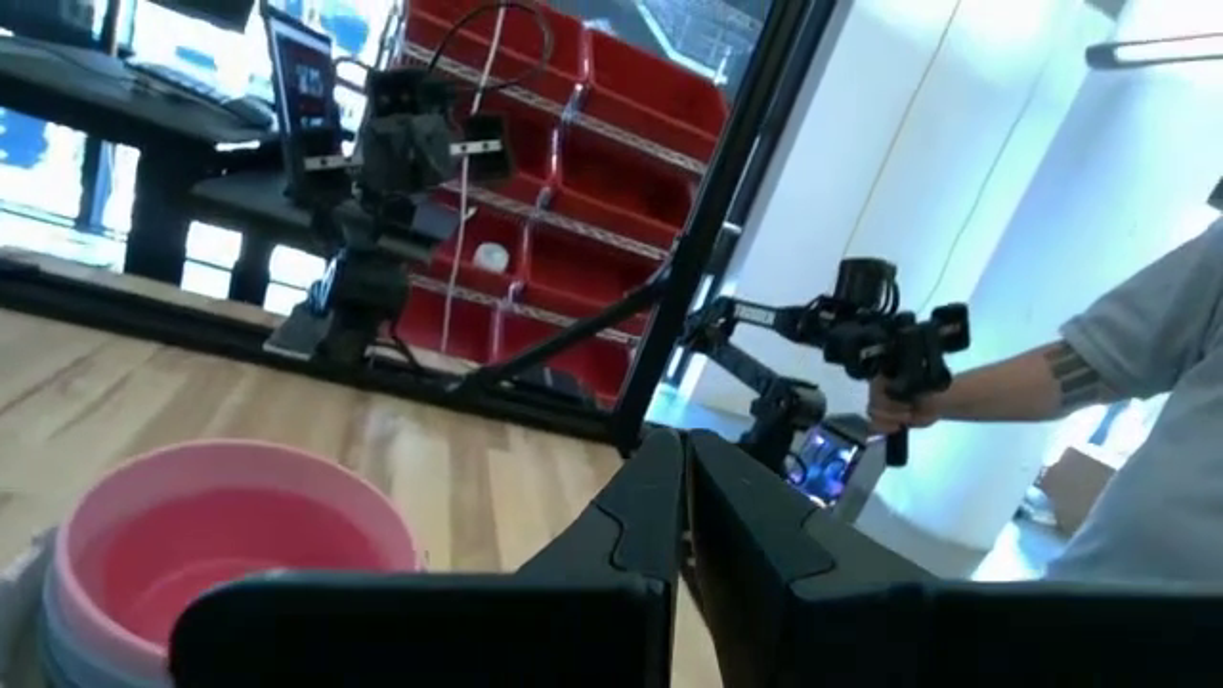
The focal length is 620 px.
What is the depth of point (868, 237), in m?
2.925
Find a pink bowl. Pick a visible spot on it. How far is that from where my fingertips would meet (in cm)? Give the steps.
Where the fingertips would meet: at (674, 458), depth ≈ 11.0 cm
Pink bowl: at (214, 513), depth ≈ 33.2 cm
Forward = object depth - fingertip depth = 33.2 - 11.0 = 22.2 cm
Right of the fingertips ≈ -22.8 cm
Down from the fingertips ≈ 6.9 cm
Distance = √(forward² + right² + down²) = √(22.2² + (-22.8)² + 6.9²) = 32.6 cm
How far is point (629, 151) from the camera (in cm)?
225.0
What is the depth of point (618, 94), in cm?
219.7
